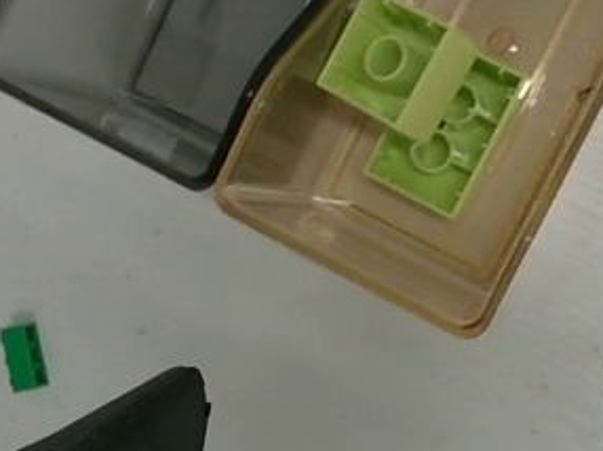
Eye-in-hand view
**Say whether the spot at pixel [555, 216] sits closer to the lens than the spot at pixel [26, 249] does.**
Yep

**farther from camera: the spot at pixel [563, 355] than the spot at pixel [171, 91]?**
Nope

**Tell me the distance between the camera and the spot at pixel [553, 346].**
About 25.8 cm

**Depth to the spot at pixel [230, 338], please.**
About 29.3 cm

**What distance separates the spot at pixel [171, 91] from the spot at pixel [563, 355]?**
About 16.0 cm

